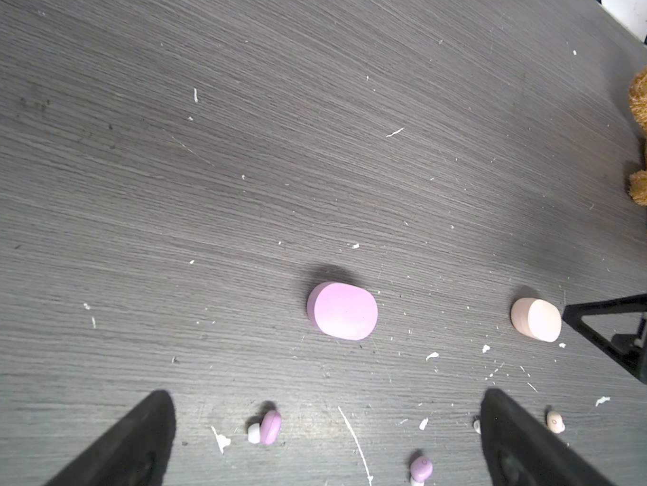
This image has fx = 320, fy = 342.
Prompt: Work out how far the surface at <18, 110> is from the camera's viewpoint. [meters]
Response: 0.200

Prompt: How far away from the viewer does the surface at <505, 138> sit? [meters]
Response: 0.386

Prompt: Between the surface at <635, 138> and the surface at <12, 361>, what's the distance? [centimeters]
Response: 80.4

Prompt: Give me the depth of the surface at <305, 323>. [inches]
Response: 10.8

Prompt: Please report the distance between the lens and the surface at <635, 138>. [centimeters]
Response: 51.7

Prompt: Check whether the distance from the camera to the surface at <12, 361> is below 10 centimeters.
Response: no

